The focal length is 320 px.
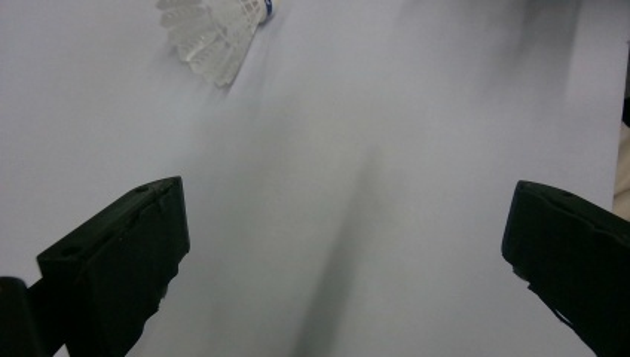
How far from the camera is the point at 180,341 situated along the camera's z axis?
17.9 centimetres

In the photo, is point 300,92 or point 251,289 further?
point 300,92

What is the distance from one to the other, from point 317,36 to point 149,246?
0.209 m

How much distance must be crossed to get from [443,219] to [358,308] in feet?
0.248

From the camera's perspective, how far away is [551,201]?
0.240 ft

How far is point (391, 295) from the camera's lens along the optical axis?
0.615 feet

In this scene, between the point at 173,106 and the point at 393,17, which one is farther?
the point at 393,17

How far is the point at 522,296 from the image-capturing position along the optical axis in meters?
0.188

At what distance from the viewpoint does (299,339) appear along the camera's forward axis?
18.0 cm

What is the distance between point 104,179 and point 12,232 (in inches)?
2.36

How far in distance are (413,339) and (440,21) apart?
223 millimetres

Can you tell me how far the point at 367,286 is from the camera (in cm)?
18.9

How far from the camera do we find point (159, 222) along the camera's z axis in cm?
7.6

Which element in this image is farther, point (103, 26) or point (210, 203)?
point (103, 26)

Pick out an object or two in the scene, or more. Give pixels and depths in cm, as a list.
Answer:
- shuttlecock [213, 34]: 23.3 cm

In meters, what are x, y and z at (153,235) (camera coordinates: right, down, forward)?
(-0.037, 0.013, 0.074)

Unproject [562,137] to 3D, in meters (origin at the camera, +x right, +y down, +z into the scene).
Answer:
(0.168, -0.028, 0.218)

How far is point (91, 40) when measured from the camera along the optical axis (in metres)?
0.236
